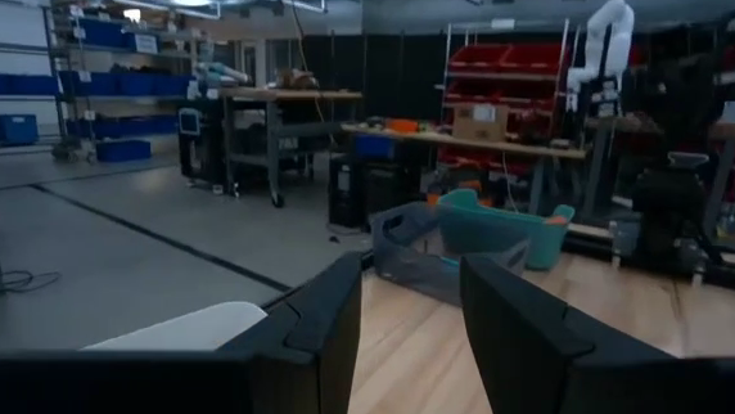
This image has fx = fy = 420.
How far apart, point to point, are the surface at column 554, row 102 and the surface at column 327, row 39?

2.97 m

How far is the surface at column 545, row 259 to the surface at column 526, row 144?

2.32 m

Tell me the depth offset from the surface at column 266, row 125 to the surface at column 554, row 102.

-0.49 m

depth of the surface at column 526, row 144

2.74 m

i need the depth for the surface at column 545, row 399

0.06 m

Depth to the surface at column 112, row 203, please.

3.55 m

